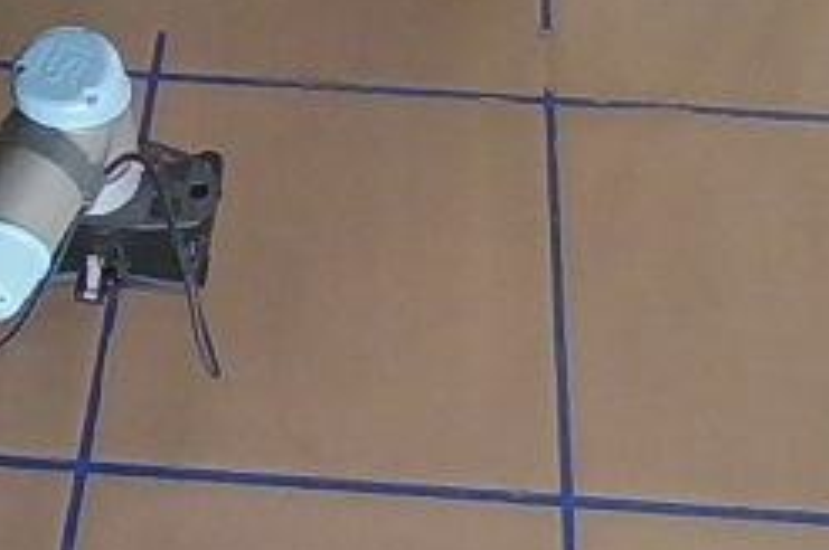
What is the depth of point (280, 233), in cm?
114.7
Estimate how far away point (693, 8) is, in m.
1.307
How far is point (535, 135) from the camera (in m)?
1.216
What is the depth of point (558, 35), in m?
1.284
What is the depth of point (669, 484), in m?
1.013
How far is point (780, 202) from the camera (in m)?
1.168
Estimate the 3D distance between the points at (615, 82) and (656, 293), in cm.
23.9
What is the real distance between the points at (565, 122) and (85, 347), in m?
0.508
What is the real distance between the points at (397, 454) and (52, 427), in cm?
29.1
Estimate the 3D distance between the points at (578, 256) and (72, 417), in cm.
47.3
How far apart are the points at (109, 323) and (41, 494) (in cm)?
15.7
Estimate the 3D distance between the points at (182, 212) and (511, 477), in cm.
35.1
